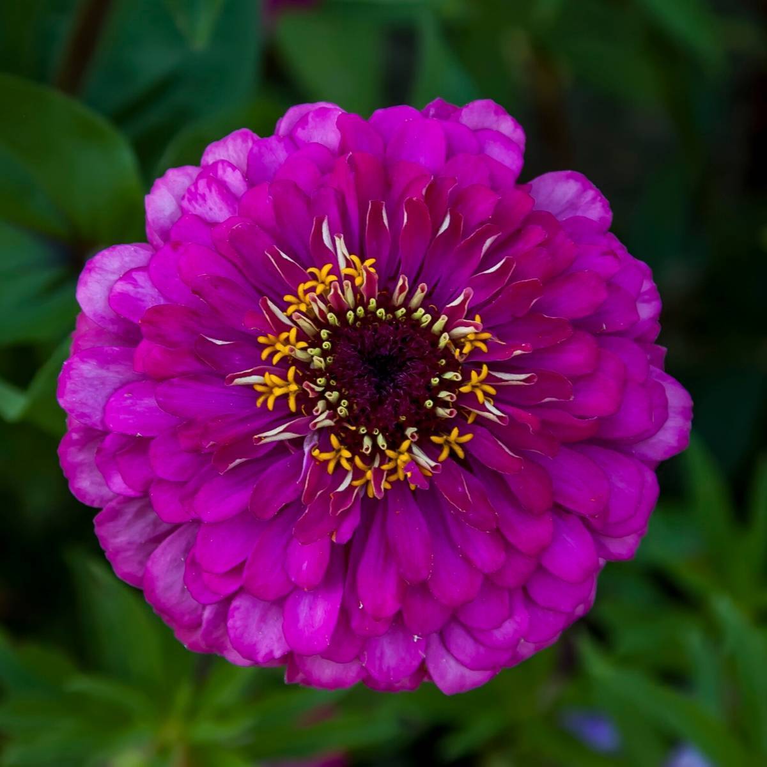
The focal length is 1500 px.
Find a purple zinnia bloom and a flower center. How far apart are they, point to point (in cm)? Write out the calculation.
Purple zinnia bloom: pixel (371, 399), depth ≈ 23.0 cm
Flower center: pixel (372, 373), depth ≈ 23.2 cm
Gap across the image ≈ 0.4 cm
Depth gap = 23.2 − 23.0 = 0.2 cm
Straight-line distance = √(gap across the image² + depth gap²) = √(0.4² + 0.2²) = 0.4 cm
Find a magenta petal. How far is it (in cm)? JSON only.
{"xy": [378, 574], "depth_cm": 21.4}
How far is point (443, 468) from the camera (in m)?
0.221
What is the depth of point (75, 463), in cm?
22.0
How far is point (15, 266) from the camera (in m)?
0.281
